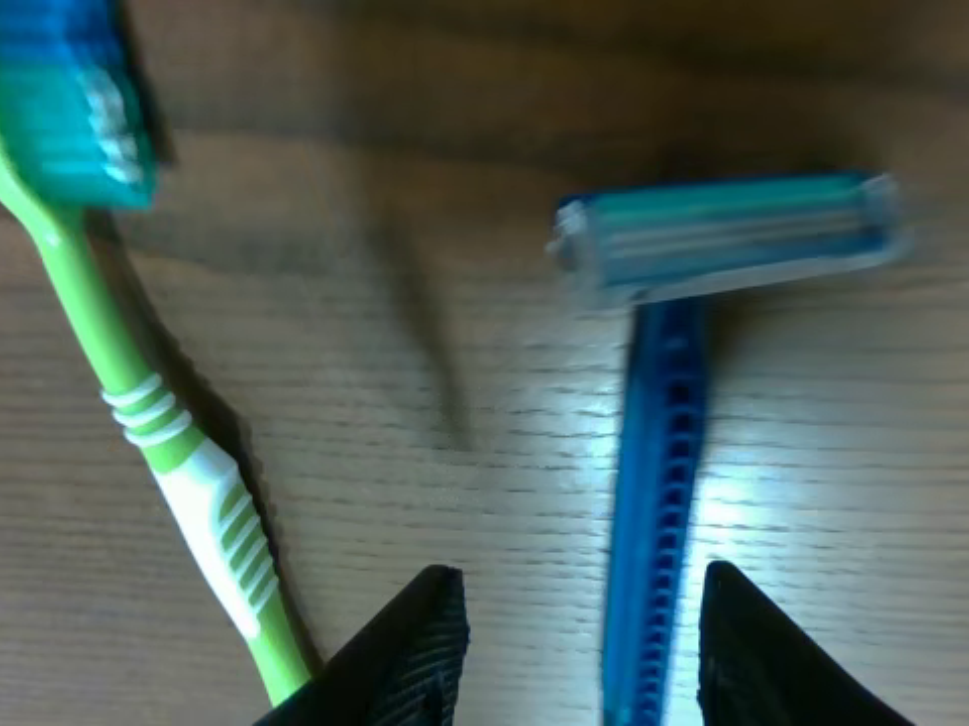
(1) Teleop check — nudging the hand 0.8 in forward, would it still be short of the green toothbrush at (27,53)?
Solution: no
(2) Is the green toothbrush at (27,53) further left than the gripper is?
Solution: yes
